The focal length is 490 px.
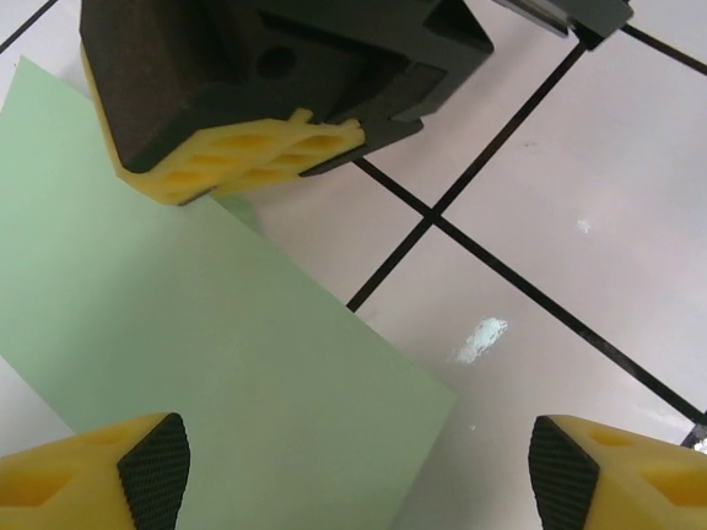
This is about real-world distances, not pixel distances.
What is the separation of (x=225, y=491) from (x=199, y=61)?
131 mm

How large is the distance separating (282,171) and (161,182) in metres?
0.028

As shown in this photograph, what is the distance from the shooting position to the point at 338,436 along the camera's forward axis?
150 mm

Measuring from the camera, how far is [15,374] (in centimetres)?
17.3

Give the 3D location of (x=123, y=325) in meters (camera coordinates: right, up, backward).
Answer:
(-0.082, -0.022, -0.171)

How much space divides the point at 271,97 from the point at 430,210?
9.9cm

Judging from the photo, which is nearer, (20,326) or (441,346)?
(441,346)

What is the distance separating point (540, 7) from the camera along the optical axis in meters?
0.087

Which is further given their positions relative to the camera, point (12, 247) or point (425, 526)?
point (12, 247)

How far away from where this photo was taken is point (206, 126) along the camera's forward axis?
0.077 meters

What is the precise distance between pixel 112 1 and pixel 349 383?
117mm

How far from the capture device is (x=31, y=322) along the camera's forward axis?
17.7cm

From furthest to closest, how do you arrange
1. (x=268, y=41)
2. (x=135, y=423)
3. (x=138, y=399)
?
(x=138, y=399), (x=135, y=423), (x=268, y=41)

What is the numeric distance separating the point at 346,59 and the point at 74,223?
0.507ft

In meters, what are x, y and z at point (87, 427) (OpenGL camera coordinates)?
(-0.090, -0.055, -0.163)

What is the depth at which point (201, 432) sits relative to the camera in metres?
0.157

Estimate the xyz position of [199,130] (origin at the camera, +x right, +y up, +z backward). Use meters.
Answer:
(-0.025, 0.022, -0.078)

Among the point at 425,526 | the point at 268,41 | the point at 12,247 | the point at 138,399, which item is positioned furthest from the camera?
the point at 12,247

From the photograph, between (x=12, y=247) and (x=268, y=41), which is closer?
(x=268, y=41)

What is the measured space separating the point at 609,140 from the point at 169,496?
166mm

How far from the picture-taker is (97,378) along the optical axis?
16.8 cm

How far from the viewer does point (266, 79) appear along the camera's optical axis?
71 mm

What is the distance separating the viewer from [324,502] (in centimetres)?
14.6
